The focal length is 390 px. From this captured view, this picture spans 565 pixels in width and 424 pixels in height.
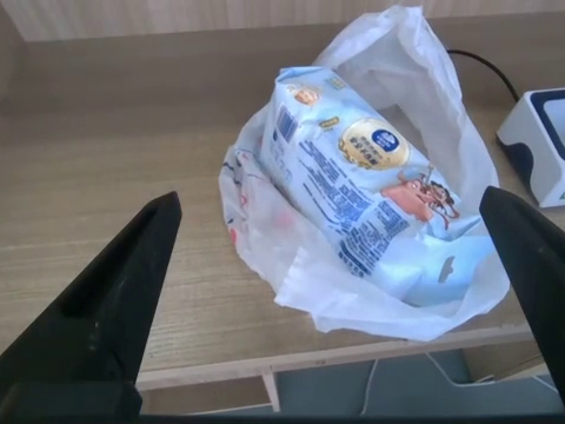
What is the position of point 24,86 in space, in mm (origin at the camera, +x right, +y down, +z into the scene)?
(-319, -155, 485)

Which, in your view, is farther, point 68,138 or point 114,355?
point 68,138

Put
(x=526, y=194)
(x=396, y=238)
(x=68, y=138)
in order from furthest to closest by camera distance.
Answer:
(x=68, y=138) → (x=526, y=194) → (x=396, y=238)

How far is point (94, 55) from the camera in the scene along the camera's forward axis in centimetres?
51.7

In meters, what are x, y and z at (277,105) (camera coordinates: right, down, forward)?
(-0.003, -0.089, 0.327)

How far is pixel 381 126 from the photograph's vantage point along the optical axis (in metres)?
0.31

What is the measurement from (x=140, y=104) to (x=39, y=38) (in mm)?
197

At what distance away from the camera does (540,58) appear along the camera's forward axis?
1.736 feet

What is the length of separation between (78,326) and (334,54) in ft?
1.29

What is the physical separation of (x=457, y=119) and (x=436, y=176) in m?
0.09

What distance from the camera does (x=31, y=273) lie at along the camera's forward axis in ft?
1.15

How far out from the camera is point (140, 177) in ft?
1.34

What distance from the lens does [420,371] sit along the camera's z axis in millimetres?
946

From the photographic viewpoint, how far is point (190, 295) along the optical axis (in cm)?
33.9

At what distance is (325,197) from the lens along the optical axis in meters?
0.30

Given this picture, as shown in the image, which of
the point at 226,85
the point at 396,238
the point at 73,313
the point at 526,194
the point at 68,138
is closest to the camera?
the point at 73,313

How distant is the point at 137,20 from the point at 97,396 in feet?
1.87

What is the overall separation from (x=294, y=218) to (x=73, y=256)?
0.21 metres

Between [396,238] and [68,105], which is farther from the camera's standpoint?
[68,105]

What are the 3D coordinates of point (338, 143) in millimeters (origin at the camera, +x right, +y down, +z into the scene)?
(44, -52, 298)

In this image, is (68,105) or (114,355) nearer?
(114,355)

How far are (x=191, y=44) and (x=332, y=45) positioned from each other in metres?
0.22

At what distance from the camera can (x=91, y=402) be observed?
6.3 centimetres
